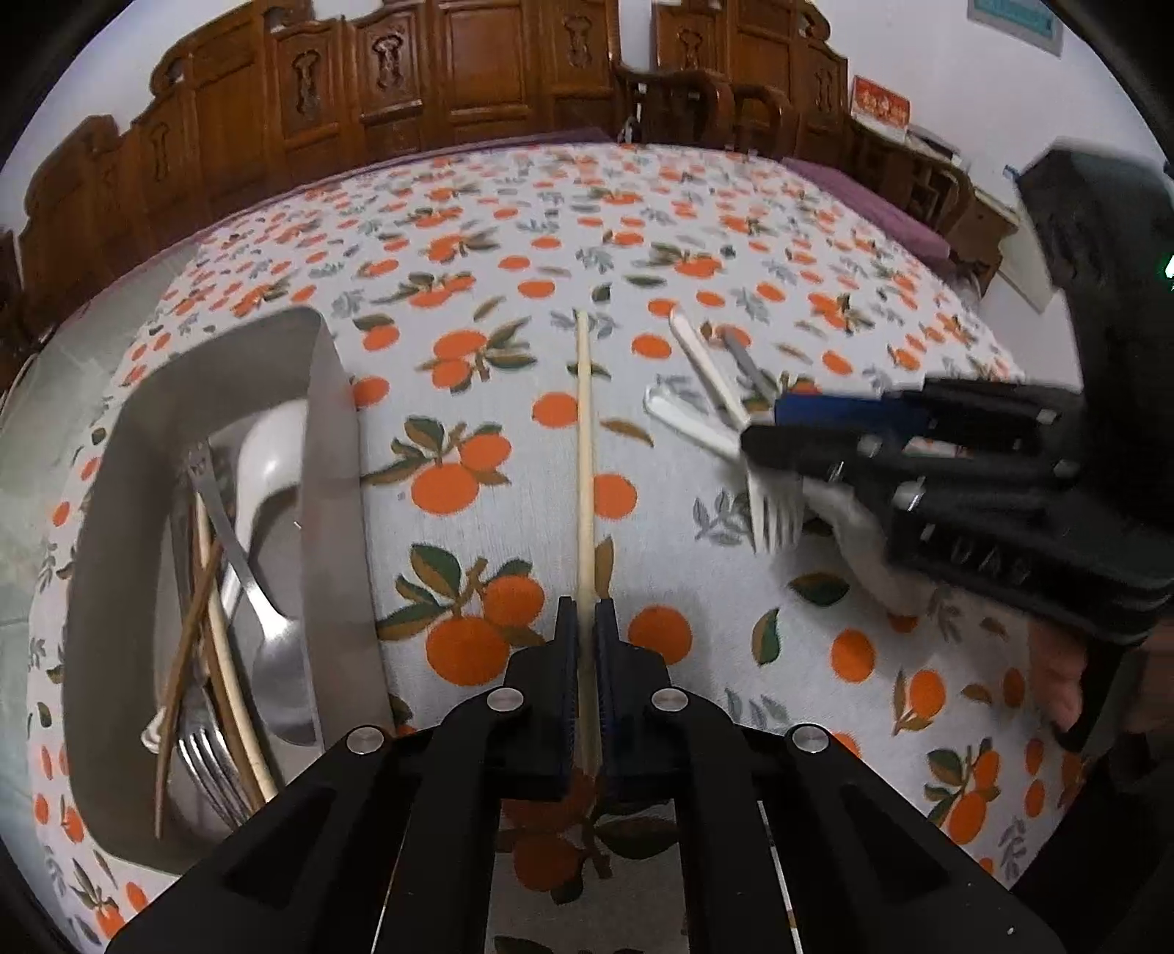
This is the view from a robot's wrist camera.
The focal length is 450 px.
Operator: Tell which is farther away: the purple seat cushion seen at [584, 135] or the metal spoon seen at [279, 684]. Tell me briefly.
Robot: The purple seat cushion is the more distant one.
